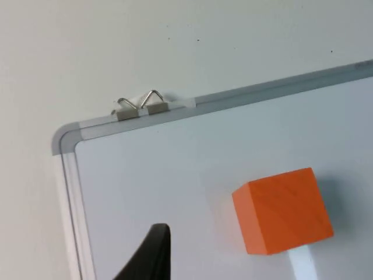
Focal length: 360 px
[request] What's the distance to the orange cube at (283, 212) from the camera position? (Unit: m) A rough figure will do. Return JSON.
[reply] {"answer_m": 0.25}
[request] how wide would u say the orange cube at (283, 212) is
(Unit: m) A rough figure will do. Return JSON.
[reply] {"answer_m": 0.07}
